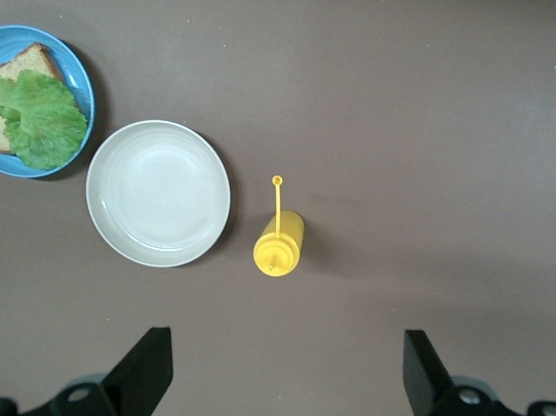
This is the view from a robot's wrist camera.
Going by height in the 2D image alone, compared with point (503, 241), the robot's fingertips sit lower.
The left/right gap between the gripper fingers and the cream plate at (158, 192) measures 8 in to the left.
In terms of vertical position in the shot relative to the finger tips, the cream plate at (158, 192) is further up.
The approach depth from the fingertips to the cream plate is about 15 in.
